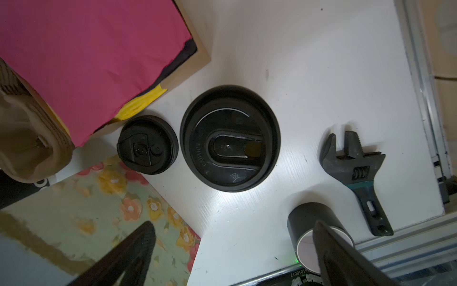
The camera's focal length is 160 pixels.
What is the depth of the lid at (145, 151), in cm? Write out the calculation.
Physical size ≈ 8.4 cm
Edge pixels: (139, 171), (157, 117)
Size in pixels = √((157 − 139)² + (171 − 117)²) = 57 px
Distance = focal length × physical size / size in pixels = 160 × 8.4 / 57 = 23.6 cm
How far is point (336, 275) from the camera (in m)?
0.081
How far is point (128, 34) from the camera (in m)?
0.181
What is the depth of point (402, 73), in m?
0.214
